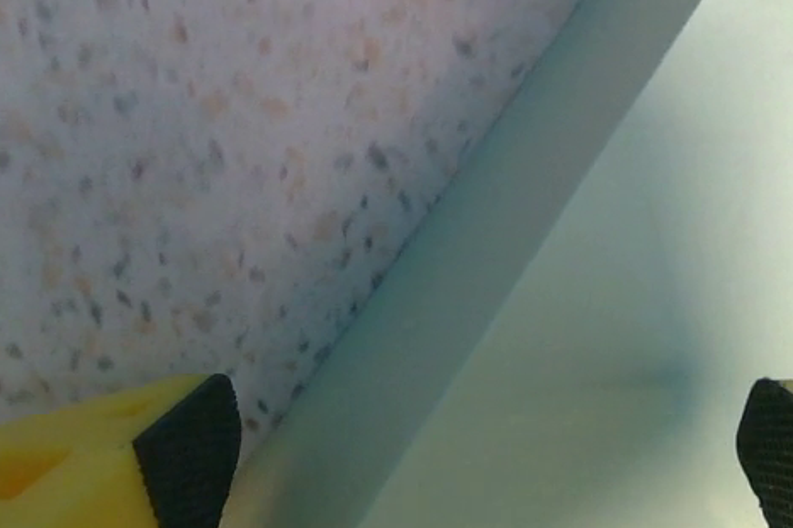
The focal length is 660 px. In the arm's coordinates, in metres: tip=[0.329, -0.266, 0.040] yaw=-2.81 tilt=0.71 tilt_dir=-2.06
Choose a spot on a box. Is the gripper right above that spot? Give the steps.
Box: pixel (705, 238)
Going straight down, the gripper lands at: (492, 411)
Offset right in the picture ≈ 0.032 m
Offset up in the picture ≈ 0.024 m
Picture right, in the arm's axes = (cos(yaw), sin(yaw)) = (cos(-2.81), sin(-2.81)) = (-0.946, -0.326)
Picture up, in the arm's axes = (-sin(yaw), cos(yaw)) = (0.326, -0.946)
Move = offset right · picture right + offset up · picture up = 0.032 · (-0.946, -0.326) + 0.024 · (0.326, -0.946) = (-0.022, -0.033) m
Goal = tip + move = (0.329, -0.266) + (-0.022, -0.033) = (0.307, -0.299) m
Distance to move = √((-0.022)² + (-0.033)²) = 0.040 m
Lined up (within 0.02 m)? 0.040 ≥ 0.02, so no
